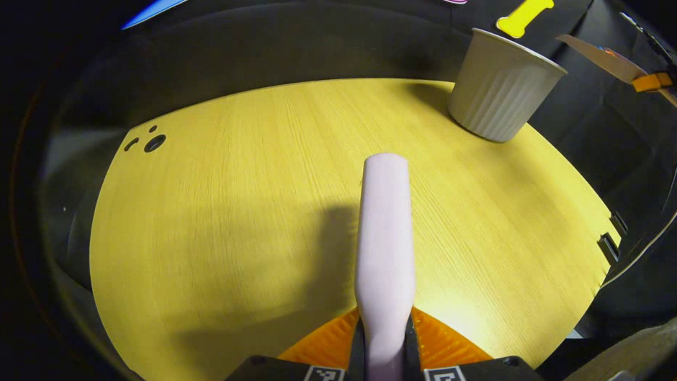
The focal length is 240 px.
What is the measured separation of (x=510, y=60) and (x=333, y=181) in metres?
0.34

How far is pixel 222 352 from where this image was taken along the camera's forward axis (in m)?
0.16

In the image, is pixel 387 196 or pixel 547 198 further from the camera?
pixel 547 198

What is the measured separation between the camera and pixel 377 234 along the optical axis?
0.416ft

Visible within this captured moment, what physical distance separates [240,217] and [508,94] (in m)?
0.44

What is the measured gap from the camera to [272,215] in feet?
0.86

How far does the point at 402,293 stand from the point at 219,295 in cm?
19.7

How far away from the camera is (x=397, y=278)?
0.361 ft

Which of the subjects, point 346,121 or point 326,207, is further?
point 346,121

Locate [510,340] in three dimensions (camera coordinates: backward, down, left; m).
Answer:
(-0.154, 0.197, -0.189)

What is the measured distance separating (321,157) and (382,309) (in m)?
0.26

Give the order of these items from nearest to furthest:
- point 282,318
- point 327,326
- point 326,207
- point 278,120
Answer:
1. point 327,326
2. point 282,318
3. point 326,207
4. point 278,120

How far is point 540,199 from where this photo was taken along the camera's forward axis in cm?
28.8

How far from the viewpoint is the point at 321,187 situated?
0.29 metres

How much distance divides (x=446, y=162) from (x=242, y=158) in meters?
0.31

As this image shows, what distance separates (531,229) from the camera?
9.89 inches

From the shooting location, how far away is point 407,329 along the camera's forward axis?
0.10 m

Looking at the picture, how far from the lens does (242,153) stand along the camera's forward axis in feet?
1.07

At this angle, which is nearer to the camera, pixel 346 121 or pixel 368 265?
pixel 368 265

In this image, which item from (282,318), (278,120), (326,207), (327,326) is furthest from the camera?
(278,120)

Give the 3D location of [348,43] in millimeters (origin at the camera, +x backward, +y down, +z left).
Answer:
(-368, -328, -2)

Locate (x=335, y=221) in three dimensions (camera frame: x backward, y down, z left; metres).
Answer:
(-0.258, 0.039, 0.004)

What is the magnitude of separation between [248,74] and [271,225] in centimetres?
34.7
